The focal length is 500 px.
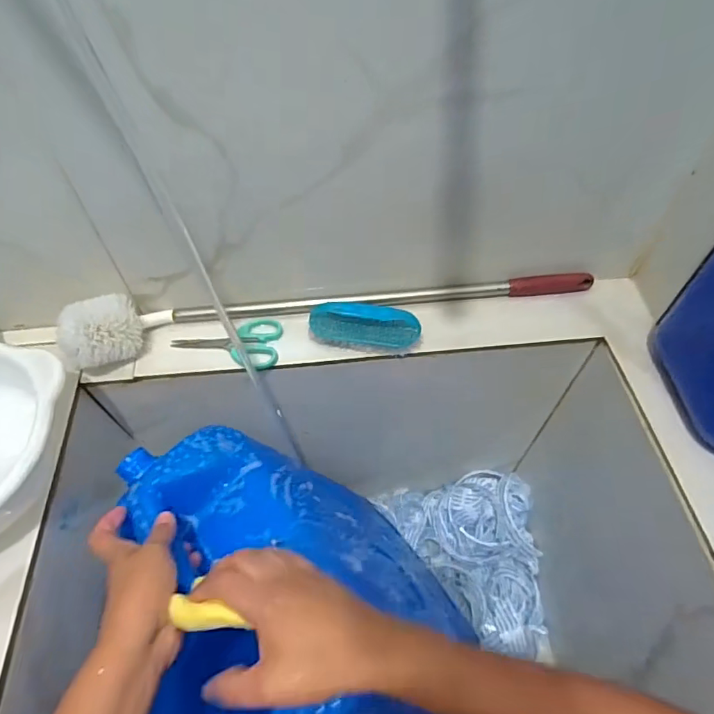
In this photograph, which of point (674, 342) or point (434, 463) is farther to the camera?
point (434, 463)

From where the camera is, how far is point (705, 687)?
1.465 ft

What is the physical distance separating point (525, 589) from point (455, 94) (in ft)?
2.278

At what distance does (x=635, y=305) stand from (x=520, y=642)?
501mm

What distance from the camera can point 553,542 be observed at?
777 mm

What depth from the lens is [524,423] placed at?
0.800 meters

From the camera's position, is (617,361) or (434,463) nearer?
(617,361)

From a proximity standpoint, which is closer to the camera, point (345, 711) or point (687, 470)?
point (345, 711)

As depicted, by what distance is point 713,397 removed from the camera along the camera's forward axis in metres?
0.454

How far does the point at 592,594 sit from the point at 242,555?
60.2cm

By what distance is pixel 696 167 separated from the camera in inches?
19.68

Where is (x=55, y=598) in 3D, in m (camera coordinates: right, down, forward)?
(-0.276, 0.222, 0.458)

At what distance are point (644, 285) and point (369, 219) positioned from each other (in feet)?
1.099

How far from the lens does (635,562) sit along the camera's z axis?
693mm

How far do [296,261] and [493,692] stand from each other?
0.433 m

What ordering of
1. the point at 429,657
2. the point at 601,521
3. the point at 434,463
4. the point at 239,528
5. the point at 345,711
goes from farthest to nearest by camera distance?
the point at 434,463, the point at 601,521, the point at 239,528, the point at 345,711, the point at 429,657

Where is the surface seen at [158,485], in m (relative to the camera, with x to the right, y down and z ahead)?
(-0.181, 0.117, 0.454)

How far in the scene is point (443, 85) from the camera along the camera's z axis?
0.407 meters

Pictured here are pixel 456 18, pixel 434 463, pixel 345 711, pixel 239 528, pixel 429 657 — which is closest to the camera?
pixel 429 657

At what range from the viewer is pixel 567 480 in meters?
0.765

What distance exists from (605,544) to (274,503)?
522 mm

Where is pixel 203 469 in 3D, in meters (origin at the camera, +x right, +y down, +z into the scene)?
(-0.145, 0.106, 0.473)

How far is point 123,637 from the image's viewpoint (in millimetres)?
319
